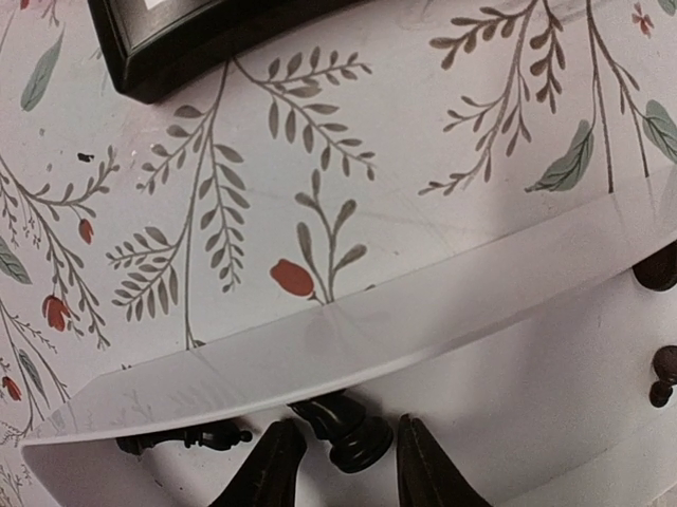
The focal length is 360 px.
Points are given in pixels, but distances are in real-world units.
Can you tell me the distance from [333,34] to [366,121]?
0.02 meters

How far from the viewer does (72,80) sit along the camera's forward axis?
0.242 feet

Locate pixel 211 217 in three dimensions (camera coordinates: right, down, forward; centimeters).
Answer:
(-3.1, -0.8, 8.3)

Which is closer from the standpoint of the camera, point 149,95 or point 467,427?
point 149,95

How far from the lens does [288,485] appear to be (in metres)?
0.08

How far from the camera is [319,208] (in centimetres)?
8.2

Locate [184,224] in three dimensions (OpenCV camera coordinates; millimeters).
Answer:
(-38, -6, 83)

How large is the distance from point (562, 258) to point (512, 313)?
0.02m

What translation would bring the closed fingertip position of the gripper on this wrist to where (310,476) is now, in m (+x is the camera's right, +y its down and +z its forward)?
(-0.011, 0.019, 0.004)

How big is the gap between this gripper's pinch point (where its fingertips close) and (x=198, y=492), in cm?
6.1

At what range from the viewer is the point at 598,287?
0.09 metres

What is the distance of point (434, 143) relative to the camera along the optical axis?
7.9 centimetres

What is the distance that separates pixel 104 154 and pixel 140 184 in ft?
0.05

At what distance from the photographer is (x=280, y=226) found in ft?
0.27

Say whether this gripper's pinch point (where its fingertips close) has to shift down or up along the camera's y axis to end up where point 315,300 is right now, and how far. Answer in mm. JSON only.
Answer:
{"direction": "up", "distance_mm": 40}

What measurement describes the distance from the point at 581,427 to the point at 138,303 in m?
0.15

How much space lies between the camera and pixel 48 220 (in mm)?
82

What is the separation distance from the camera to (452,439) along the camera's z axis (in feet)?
0.31

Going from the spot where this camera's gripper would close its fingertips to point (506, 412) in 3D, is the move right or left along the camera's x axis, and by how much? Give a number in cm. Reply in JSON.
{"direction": "right", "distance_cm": 4.9}

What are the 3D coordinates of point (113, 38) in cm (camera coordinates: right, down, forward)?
(-4.8, -4.5, 5.7)

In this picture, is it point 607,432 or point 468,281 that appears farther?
point 607,432

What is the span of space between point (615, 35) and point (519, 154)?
0.05 m

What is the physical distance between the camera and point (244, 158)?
80 mm

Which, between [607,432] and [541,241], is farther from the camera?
[607,432]

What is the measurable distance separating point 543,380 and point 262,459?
0.08 m
